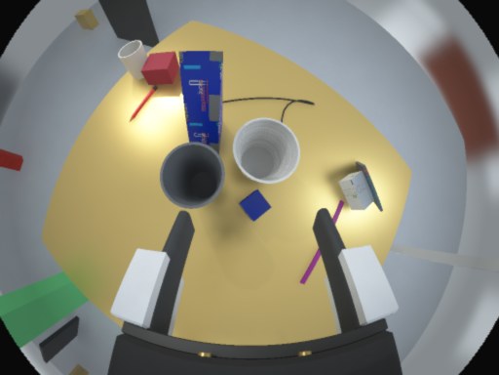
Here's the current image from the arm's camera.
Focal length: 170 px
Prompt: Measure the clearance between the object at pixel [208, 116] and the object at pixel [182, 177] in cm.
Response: 2.0

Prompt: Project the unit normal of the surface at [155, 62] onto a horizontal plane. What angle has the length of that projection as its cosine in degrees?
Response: 90

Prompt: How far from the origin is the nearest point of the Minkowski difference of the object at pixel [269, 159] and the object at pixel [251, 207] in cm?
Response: 1.1

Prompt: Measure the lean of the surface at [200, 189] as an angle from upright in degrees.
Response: 89

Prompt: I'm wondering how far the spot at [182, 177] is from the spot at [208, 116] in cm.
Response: 8.8

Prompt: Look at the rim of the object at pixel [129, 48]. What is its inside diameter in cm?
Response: 4.7

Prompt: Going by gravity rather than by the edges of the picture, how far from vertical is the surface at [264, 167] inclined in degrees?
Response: 90

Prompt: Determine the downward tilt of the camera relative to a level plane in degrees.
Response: 81

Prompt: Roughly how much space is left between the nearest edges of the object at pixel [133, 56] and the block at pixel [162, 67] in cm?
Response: 0.8

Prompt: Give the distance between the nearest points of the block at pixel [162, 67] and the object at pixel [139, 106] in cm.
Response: 0.7

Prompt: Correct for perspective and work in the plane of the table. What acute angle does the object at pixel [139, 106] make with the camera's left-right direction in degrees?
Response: 61

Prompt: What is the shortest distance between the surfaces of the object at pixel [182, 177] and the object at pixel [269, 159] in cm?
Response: 2.0

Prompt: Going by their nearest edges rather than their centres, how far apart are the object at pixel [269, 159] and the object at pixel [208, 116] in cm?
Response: 2.8

